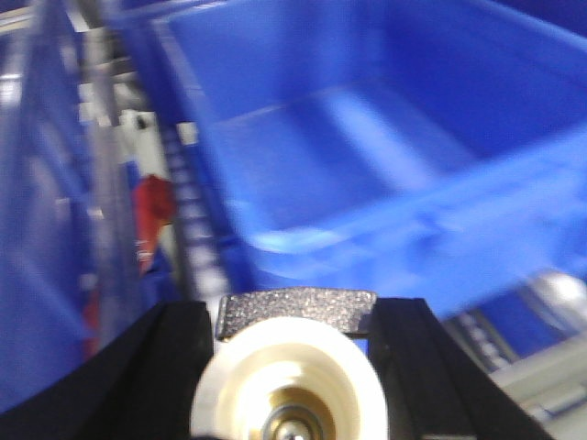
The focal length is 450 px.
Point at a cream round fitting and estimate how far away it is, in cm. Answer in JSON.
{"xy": [289, 390], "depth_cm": 10.2}
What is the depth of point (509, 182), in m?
0.27
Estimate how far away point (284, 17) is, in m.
0.59
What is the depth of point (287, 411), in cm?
10.1
